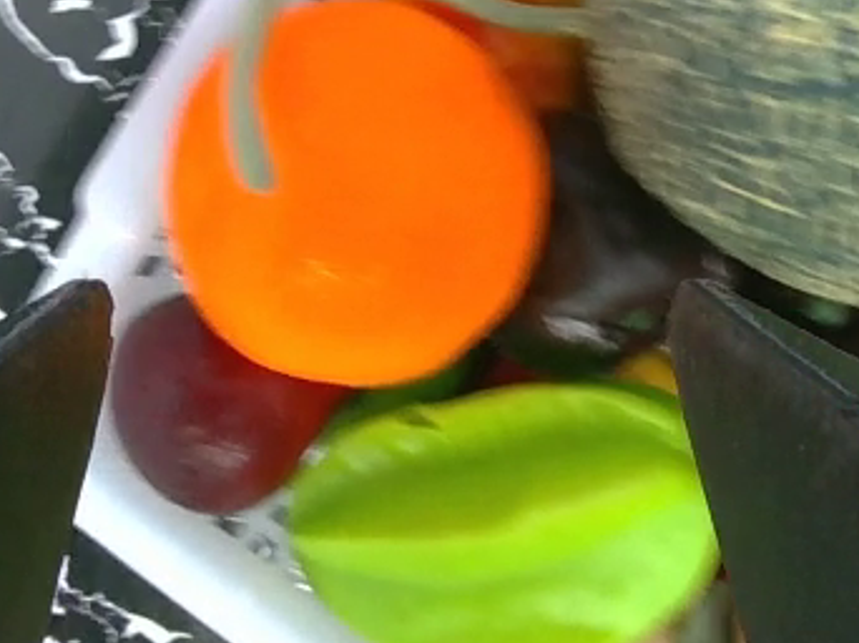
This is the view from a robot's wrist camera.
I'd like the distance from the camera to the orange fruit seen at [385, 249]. The orange fruit seen at [385, 249] sits about 17.6 centimetres away.
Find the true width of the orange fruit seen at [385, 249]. My estimate is 7.1 centimetres.
